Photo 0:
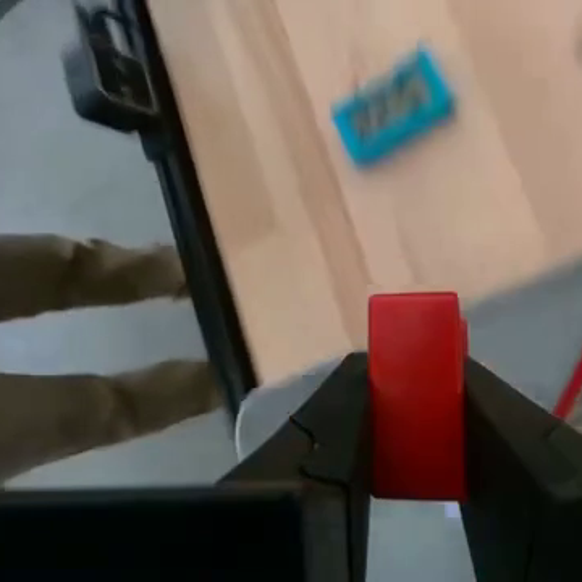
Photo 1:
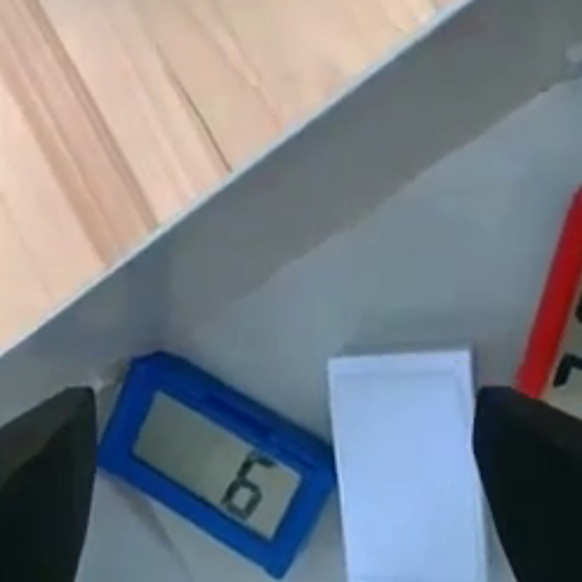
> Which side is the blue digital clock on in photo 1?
left
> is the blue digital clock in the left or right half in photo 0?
right
